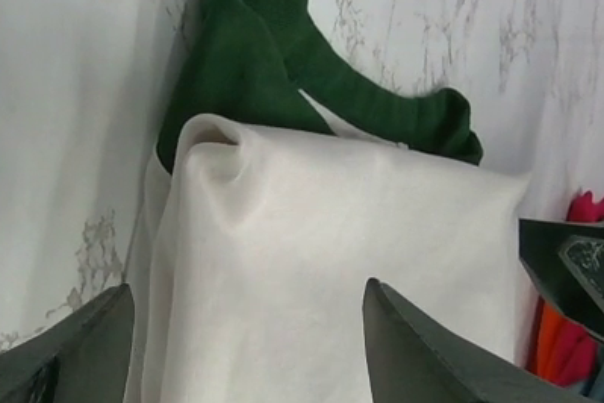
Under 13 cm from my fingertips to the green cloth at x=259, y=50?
yes

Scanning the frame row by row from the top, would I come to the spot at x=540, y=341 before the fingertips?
no

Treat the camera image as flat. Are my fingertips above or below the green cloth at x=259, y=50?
below

